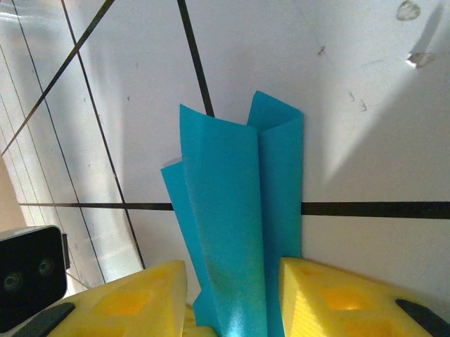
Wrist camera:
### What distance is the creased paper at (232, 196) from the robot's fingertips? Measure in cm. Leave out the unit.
3.2

